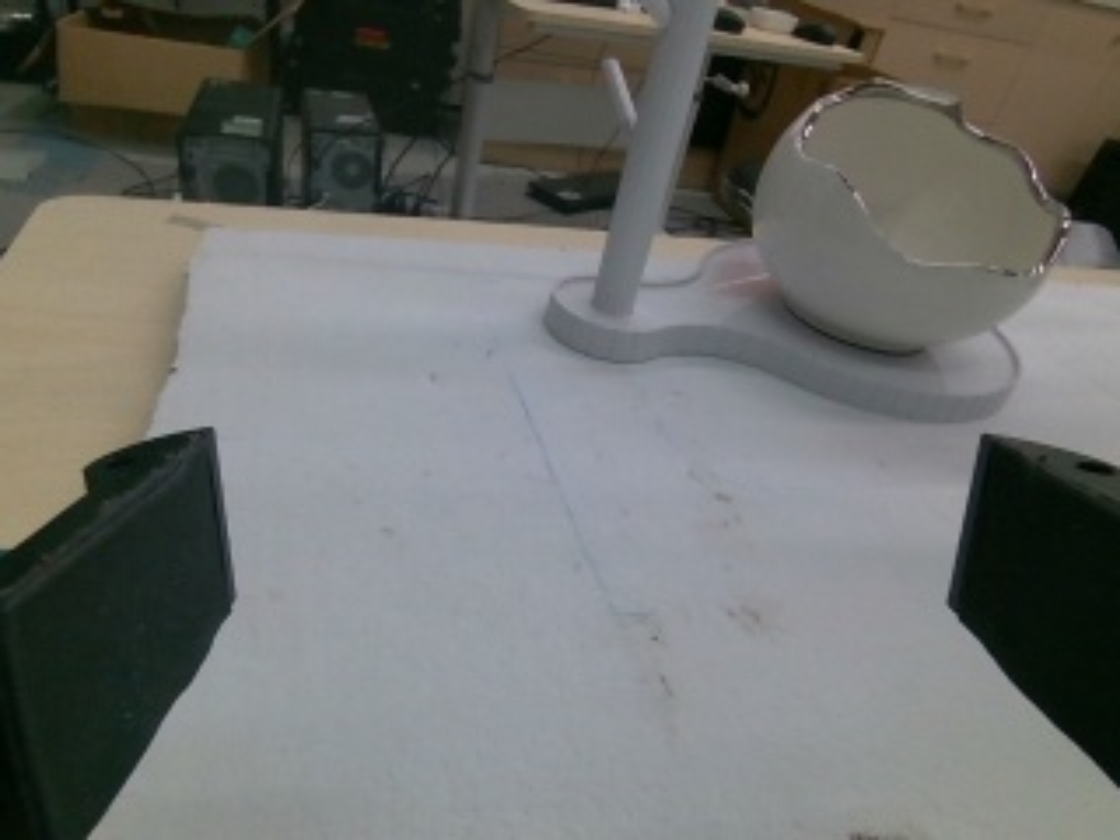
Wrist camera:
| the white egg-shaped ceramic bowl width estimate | 127 millimeters |
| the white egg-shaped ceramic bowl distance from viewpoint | 405 millimeters |
